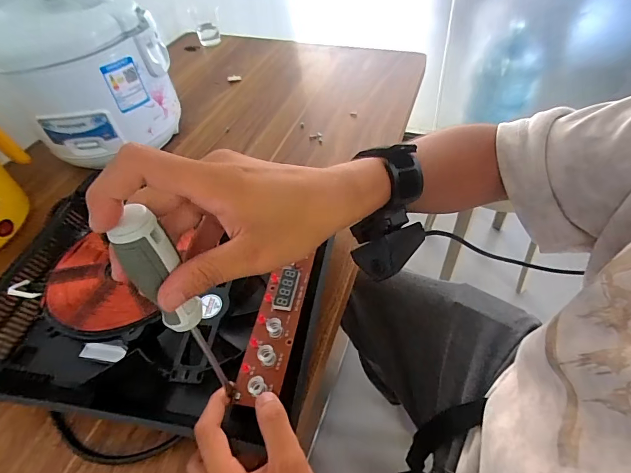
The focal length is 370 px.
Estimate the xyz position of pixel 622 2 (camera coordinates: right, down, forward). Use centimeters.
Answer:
(94.5, -72.2, 103.8)

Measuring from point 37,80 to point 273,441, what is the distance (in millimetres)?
500

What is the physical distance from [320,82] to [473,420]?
1.926ft

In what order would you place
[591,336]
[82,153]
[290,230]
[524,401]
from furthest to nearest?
[82,153] → [524,401] → [591,336] → [290,230]

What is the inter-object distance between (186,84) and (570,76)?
1.313m

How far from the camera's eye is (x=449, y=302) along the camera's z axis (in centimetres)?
53.8

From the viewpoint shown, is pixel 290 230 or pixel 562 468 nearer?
pixel 290 230

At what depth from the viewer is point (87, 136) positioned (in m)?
0.534

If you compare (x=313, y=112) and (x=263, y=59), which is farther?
(x=263, y=59)

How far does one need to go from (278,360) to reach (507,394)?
0.233 meters

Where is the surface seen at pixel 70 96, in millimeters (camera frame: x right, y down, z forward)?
(-318, -184, 490)

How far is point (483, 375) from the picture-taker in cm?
48.0

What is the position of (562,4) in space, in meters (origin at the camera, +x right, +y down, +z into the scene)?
(0.811, -0.761, 1.114)

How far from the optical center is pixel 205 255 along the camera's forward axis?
210mm

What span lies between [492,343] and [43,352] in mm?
518

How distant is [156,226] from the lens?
0.649ft

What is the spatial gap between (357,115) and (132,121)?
350 mm

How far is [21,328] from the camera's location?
1.358 feet

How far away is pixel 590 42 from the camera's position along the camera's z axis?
1155mm

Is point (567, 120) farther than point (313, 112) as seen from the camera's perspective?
No

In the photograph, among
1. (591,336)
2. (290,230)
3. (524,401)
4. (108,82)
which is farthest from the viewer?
(108,82)

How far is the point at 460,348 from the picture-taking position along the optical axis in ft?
1.670

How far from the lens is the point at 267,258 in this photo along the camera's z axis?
0.691 ft
